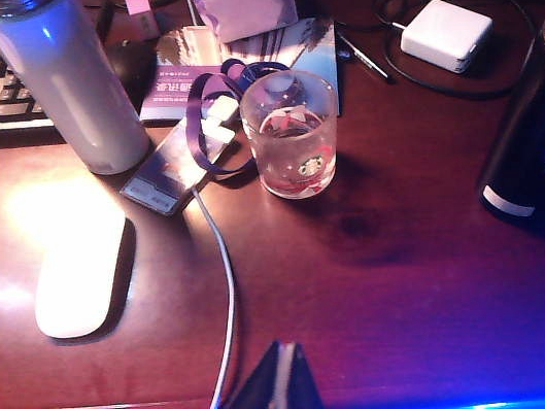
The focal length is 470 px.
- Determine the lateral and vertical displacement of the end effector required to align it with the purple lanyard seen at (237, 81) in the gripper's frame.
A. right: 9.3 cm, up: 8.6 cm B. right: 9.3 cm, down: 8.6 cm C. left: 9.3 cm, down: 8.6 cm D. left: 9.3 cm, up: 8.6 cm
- C.
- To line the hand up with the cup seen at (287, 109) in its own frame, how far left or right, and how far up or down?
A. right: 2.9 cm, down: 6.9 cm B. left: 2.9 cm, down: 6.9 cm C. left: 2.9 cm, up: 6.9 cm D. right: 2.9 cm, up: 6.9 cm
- B.
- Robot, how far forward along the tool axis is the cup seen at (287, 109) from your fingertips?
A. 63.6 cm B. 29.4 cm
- B.
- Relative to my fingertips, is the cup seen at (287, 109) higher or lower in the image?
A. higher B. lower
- A.
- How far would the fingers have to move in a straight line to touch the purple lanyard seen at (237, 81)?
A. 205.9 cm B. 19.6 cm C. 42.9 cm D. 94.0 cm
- C.
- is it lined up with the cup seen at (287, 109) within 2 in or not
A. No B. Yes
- A.
